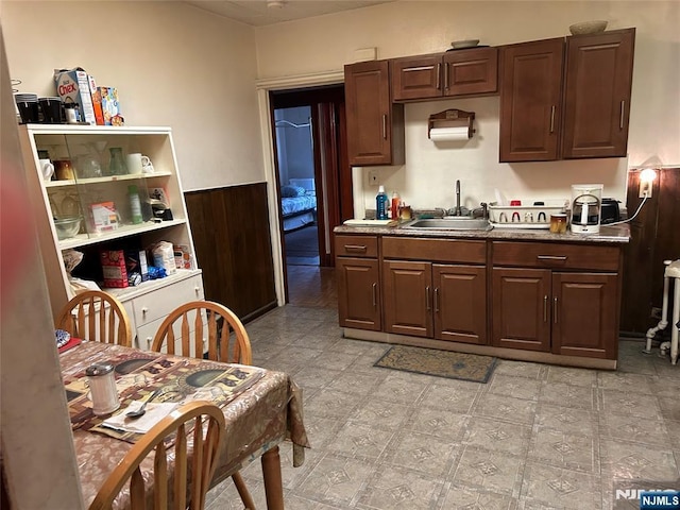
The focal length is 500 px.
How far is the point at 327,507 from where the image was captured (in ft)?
6.84

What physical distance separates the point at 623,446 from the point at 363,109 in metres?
2.74

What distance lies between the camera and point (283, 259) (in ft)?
15.9

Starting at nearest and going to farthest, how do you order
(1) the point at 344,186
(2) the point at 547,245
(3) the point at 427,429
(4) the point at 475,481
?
(4) the point at 475,481 < (3) the point at 427,429 < (2) the point at 547,245 < (1) the point at 344,186

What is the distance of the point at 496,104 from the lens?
12.1ft

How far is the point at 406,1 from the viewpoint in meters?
3.82

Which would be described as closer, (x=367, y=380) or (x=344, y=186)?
(x=367, y=380)

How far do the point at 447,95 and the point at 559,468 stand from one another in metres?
2.47

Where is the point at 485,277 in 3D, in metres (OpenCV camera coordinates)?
(0.97, 0.15, 3.34)

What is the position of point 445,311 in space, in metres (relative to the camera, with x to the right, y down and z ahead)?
(0.75, 0.40, 3.51)

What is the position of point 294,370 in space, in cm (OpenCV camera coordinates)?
(-31, 80, 342)

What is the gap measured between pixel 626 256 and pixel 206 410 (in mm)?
3317

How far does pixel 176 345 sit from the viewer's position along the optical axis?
10.3 ft

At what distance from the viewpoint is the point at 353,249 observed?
12.3 feet

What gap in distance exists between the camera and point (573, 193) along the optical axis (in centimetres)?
317

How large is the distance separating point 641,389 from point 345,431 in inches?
68.9

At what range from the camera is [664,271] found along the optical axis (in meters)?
3.33

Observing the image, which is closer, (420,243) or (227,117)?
(420,243)

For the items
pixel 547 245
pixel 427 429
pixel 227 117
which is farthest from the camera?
pixel 227 117

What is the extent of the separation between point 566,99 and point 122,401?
3.07 meters

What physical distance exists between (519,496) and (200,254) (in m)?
2.77

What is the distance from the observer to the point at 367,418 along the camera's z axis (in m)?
2.76

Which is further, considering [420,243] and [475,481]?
[420,243]
